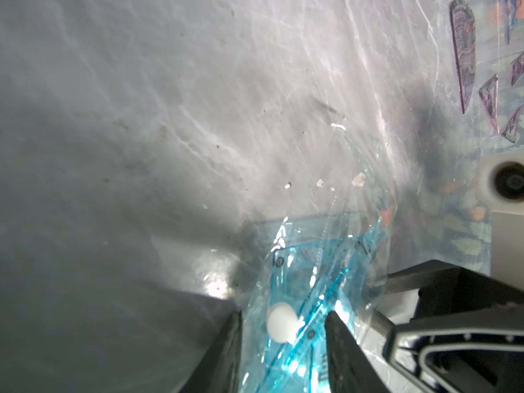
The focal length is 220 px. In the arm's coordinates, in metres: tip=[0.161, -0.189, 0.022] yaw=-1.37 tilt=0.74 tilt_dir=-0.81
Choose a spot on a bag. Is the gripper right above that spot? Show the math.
Bag: at (300, 289)
Where the gripper would land: (276, 312)
Error right in the picture ≈ 0.016 m
Error up in the picture ≈ 0.005 m
Picture right, in the arm's axes = (cos(yaw), sin(yaw)) = (cos(-1.37), sin(-1.37)) = (0.199, -0.980)
Picture up, in the arm's axes = (-sin(yaw), cos(yaw)) = (0.980, 0.199)
Move = error right × picture right + error up × picture up = 0.016 × (0.199, -0.980) + 0.005 × (0.980, 0.199) = (0.008, -0.015) m
Goal = tip + move = (0.161, -0.189) + (0.008, -0.015) = (0.169, -0.204) m
Distance to move = √(0.008² + (-0.015)²) = 0.017 m
Lined up (within 0.02 m)? 0.017 < 0.02, so yes
